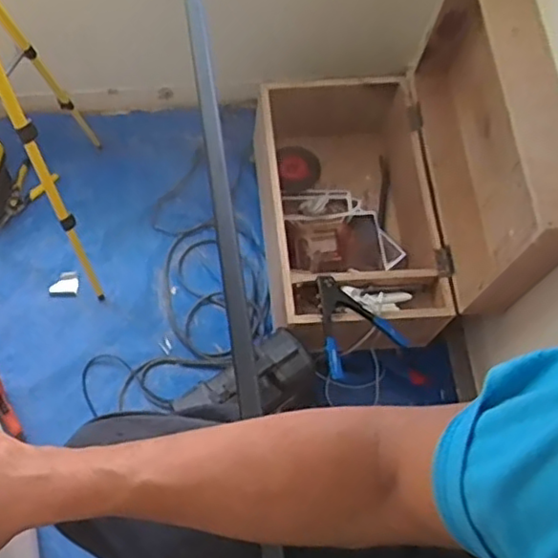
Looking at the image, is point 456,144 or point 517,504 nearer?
point 517,504

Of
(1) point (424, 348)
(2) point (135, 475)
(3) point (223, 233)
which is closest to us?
(2) point (135, 475)

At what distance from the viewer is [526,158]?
1190 mm

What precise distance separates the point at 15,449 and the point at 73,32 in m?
1.60

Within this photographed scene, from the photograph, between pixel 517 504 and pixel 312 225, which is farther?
pixel 312 225

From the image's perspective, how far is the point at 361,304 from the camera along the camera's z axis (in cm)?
143.5

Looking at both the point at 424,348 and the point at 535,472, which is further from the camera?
the point at 424,348

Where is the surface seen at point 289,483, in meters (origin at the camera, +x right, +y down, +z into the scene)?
(0.007, 0.132, 0.394)

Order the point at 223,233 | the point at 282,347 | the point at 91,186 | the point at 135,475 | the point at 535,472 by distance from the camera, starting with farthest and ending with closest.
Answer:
the point at 91,186 > the point at 282,347 > the point at 223,233 > the point at 135,475 > the point at 535,472

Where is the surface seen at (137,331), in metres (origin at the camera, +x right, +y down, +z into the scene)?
(-0.385, 0.143, 1.647)

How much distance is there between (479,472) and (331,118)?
1.46 meters

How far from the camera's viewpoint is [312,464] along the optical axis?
394mm

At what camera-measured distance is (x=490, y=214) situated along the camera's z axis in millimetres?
1442

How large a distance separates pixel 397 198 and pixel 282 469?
1.40 m

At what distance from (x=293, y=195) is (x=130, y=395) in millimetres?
691

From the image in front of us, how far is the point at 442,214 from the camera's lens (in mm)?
1508

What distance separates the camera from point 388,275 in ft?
4.84

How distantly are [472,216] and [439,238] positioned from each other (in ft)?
0.27

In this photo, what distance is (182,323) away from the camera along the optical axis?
5.471 feet

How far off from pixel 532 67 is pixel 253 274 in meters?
0.86

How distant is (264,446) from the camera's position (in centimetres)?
40.4

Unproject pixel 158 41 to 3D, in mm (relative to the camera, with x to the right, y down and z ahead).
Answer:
(-344, -652, 1789)

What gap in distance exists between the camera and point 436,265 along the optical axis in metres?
1.50
